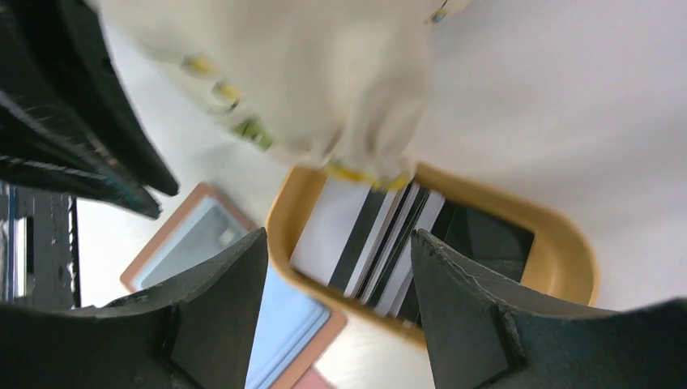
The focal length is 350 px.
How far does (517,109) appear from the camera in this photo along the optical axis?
25.5cm

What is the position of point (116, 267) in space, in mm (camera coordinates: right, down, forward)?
(-188, 59, 290)

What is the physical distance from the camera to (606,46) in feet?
0.827

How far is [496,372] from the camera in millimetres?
68

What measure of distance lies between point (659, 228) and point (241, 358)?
0.851 ft

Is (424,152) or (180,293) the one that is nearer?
(180,293)

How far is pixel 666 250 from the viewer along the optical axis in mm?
217

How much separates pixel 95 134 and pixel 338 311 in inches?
7.10

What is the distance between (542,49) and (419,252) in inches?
8.63

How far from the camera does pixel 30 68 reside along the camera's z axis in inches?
5.62

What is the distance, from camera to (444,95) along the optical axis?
0.879ft

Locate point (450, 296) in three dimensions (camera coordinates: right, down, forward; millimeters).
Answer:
(30, 27, 95)

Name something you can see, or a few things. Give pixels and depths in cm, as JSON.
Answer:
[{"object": "cards", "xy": [339, 243], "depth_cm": 23.0}]

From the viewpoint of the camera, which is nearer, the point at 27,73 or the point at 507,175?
the point at 27,73

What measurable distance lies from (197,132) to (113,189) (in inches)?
4.80

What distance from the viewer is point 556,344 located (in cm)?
4.9

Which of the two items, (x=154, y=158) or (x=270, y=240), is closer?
(x=154, y=158)

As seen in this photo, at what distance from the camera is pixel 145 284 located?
27.6 cm
